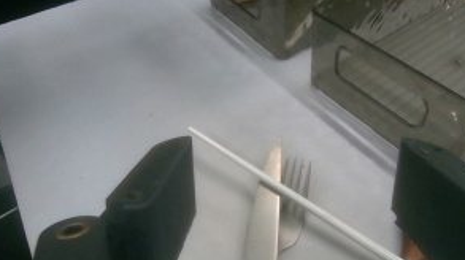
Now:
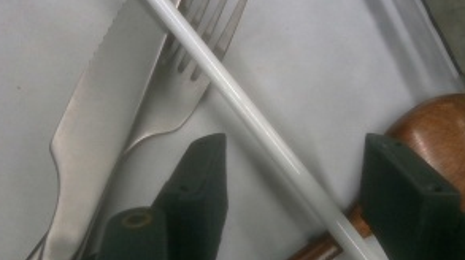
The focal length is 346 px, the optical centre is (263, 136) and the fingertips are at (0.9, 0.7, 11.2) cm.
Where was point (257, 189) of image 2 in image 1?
out of view
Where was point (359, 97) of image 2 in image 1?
[381, 199]
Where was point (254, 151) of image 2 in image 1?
[339, 242]
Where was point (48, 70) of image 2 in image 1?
[223, 233]
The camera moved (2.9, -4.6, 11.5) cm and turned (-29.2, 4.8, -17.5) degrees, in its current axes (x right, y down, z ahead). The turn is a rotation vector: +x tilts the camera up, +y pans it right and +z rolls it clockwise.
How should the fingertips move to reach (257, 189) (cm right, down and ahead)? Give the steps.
In image 1: out of view, so can't triangulate
Depth ≈ 12.4 cm
Right of the camera = (x - centre x) × depth / focal length = (257 - 263) × 12.4 / 346 = -0.2 cm
Down from the camera = (y - centre y) × depth / focal length = (189 - 136) × 12.4 / 346 = 1.9 cm
Offset = (right, down, depth) - fingertips = (-0.2, 1.9, 12.4) - (0.9, 0.7, 11.2) = (-1.1, 1.2, 1.2) cm
Between the fingers? maybe
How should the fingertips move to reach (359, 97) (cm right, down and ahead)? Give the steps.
In image 1: (381, 199)
Lens distortion: small
Corrected for the turn = (381, 199) rotated by (29.2, -4.8, 17.5) degrees = (354, 50)
Parallax in y = 50 - 97 = -47 px
Pixels from centre = 50 - 136 = -86 px
Depth = (focal length × move down - pixels from centre × move ahead) / parallax = (346 × (-4.6) - (-86) × 11.5) / (-47) = (-1591.6 - (-989)) / (-47) = -602.6 / (-47) = 12.8 cm
Right of the camera = (x - centre x) × depth / focal length = (359 - 263) × 12.8 / 346 = 3.6 cm
Down from the camera = (y - centre y) × depth / focal length = (97 - 136) × 12.8 / 346 = -1.4 cm
Offset = (right, down, depth) - fingertips = (3.6, -1.4, 12.8) - (0.9, 0.7, 11.2) = (2.7, -2.1, 1.6) cm
Between the fingers? no
